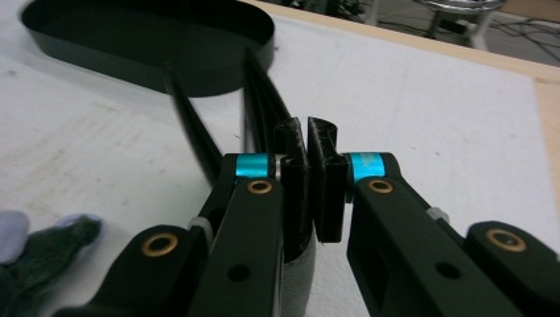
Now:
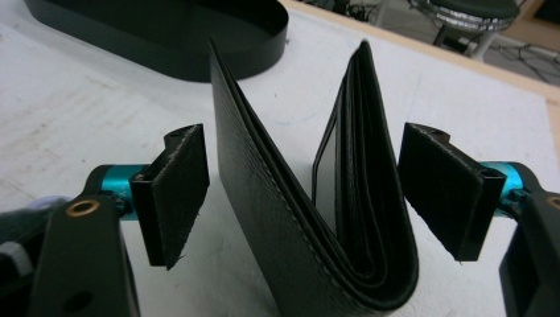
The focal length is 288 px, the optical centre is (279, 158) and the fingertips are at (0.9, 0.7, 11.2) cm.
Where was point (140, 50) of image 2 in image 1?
[140, 73]
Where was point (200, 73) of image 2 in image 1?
[197, 88]
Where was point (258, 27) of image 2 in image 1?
[248, 38]
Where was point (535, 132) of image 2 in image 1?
[521, 113]
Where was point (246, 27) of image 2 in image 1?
[237, 39]
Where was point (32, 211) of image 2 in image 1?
[60, 229]
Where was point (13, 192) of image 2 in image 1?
[41, 213]
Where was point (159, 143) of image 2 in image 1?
[164, 158]
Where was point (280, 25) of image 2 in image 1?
[268, 35]
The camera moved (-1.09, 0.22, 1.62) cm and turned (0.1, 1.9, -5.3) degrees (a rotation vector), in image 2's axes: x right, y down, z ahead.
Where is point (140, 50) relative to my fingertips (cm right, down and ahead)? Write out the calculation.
Match in image 1: (140, 73)
Lens distortion: small
With the camera's turn undone = (140, 73) rotated by (-0.1, -1.9, 5.3) degrees = (137, 59)
Disparity in y = 59 - 50 = 9 px, too small to triangulate
Estimated depth: about 24.7 cm
Right of the camera = (x - centre x) * depth / focal length = (140 - 279) * 24.7 / 288 = -11.9 cm
Down from the camera = (y - centre y) * depth / focal length = (50 - 158) * 24.7 / 288 = -9.3 cm
Offset = (right, down, depth) - fingertips = (-11.9, -9.3, 24.7) - (0.9, 0.7, 11.2) = (-12.8, -10.0, 13.5) cm
Is that point where the fingertips would close? no
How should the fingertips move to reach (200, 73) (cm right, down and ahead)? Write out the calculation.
Match in image 1: (197, 88)
Lens distortion: small
With the camera's turn undone = (197, 88) rotated by (-0.1, -1.9, 5.3) degrees = (194, 80)
Disparity in y = 80 - 73 = 7 px, too small to triangulate
Estimated depth: about 24.4 cm
Right of the camera = (x - centre x) * depth / focal length = (200 - 279) * 24.4 / 288 = -6.7 cm
Down from the camera = (y - centre y) * depth / focal length = (73 - 158) * 24.4 / 288 = -7.2 cm
Offset = (right, down, depth) - fingertips = (-6.7, -7.2, 24.4) - (0.9, 0.7, 11.2) = (-7.6, -7.9, 13.2) cm
Is that point where the fingertips would close? no
